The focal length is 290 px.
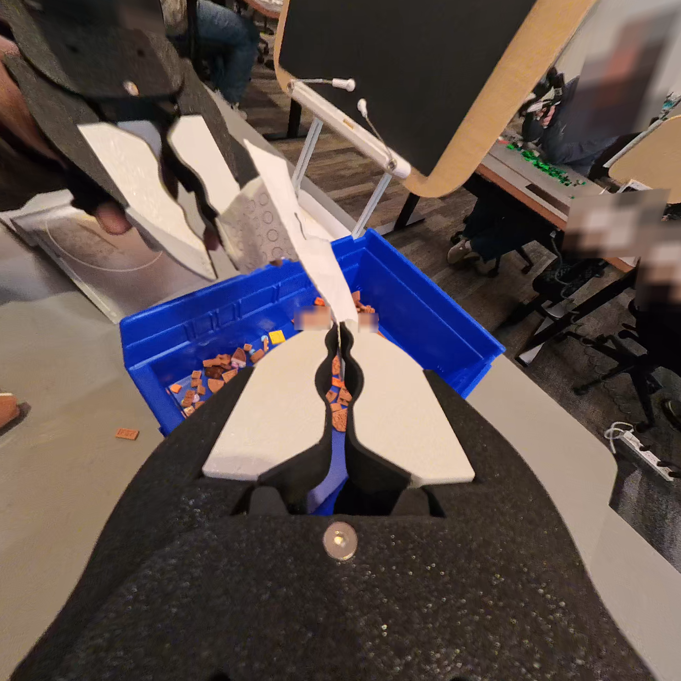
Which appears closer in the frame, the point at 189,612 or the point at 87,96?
the point at 189,612

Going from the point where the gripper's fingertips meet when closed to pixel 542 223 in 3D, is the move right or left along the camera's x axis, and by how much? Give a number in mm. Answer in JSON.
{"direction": "right", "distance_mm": 892}

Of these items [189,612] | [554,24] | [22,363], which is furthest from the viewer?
[22,363]

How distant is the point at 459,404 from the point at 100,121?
0.225 metres

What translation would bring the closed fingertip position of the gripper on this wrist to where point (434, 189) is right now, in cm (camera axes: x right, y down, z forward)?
(11.0, -16.8, 18.9)

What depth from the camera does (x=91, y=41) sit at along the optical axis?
0.144 meters

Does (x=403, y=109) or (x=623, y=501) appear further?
(x=623, y=501)

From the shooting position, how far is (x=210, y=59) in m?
1.941

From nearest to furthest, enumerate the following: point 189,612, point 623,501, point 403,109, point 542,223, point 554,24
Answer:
point 189,612, point 554,24, point 403,109, point 542,223, point 623,501

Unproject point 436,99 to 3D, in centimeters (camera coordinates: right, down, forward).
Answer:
(10.1, -25.4, 30.1)

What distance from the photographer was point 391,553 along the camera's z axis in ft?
0.159

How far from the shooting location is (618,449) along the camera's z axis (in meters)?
1.523

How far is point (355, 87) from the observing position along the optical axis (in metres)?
0.347

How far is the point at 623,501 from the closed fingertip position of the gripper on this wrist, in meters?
1.946

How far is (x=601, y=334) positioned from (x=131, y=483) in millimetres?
2648

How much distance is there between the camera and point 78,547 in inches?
8.31

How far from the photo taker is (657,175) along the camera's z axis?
1.083 meters

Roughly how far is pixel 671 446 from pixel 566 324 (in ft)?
3.022

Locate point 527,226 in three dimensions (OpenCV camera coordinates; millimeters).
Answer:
(859, -522, 1309)

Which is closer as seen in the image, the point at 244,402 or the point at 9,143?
the point at 244,402

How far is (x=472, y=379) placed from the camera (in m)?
0.271

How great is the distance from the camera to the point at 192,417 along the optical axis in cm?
7.7

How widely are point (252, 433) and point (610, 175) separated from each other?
5.486 feet

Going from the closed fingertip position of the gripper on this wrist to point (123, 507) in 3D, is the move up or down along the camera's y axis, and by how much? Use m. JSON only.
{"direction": "down", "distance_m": 0.042}

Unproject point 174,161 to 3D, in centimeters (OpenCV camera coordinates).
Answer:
(-10.0, -10.8, 17.2)

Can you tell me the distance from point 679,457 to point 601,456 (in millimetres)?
2023

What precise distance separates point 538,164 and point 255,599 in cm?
197.9
